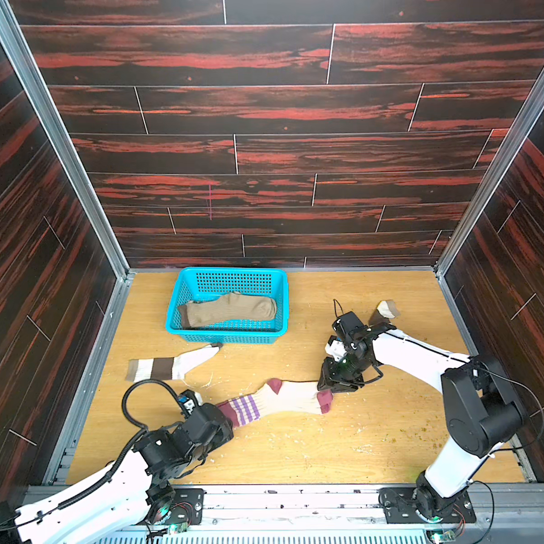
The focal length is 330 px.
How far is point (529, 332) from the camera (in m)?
0.84
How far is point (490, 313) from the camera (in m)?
0.99
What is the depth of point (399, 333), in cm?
65.0
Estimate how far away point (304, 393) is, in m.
0.90
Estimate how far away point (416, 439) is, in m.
0.85
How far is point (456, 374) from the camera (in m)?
0.49
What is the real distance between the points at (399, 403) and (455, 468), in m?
0.35
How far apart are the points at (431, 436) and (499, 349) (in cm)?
33.7
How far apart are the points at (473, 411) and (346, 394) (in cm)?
46.9
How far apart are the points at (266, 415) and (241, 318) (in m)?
0.32
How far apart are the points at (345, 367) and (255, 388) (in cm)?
28.1
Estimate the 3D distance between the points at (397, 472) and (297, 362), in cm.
37.7
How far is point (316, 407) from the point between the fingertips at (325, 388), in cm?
5.5
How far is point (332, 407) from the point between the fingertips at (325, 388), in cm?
5.6
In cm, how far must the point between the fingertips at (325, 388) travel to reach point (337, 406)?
6.1
